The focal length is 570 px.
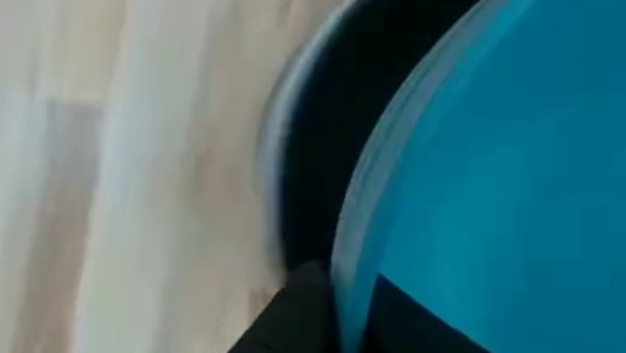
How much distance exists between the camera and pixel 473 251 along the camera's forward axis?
0.12 m

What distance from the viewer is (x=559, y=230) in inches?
5.16

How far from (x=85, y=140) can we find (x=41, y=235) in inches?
2.20

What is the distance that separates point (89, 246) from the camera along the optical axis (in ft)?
0.98

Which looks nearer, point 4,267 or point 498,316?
point 498,316

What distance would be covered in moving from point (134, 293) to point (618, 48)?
262mm

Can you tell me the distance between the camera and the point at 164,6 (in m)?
0.30

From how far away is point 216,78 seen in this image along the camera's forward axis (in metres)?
0.31

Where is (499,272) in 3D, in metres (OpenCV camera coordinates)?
(0.041, 0.021, 0.129)

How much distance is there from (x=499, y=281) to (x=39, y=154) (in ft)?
0.81

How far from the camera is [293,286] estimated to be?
9.1 centimetres

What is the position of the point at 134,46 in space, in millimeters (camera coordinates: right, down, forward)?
(-94, -68, 296)

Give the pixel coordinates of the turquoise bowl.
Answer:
(607, 182)

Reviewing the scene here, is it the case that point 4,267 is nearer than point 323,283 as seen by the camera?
No

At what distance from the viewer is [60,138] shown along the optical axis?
0.957 feet

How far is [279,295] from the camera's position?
0.09 metres

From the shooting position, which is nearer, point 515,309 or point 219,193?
point 515,309

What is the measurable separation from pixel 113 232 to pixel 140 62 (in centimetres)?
9.2
